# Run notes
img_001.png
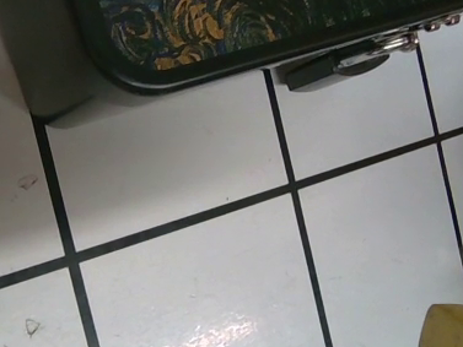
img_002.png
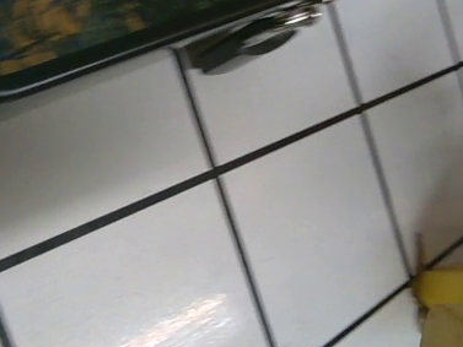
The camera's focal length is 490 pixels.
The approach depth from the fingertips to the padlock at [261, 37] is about 10.2 cm.
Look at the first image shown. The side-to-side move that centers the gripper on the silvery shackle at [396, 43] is 7.1 cm right.
